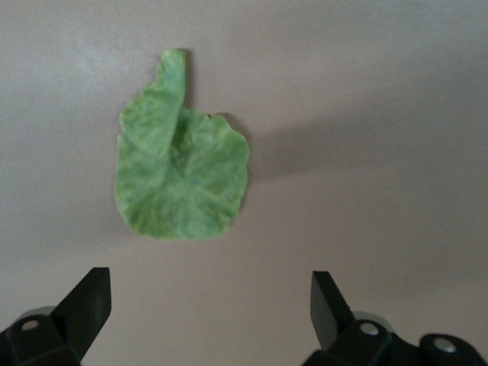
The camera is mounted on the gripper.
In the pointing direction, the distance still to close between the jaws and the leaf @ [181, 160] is 10.2 centimetres.
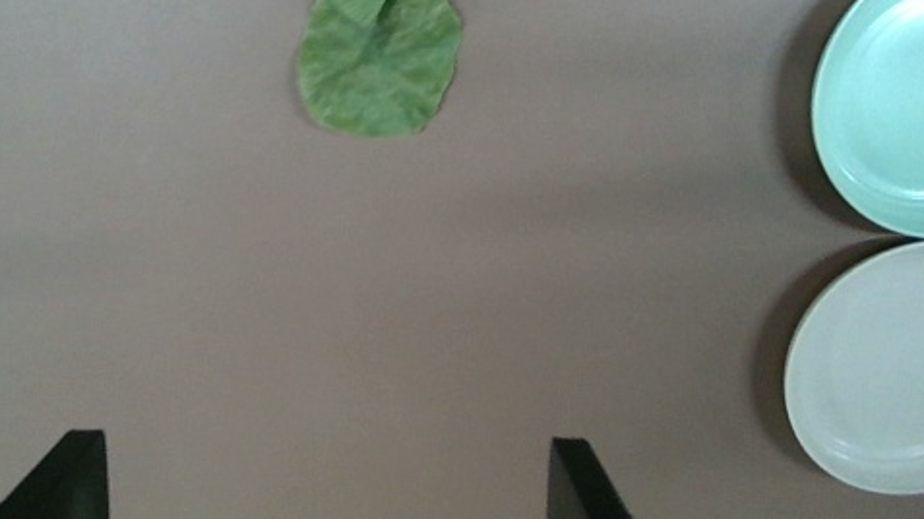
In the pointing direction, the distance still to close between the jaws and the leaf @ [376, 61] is 35.3 centimetres.
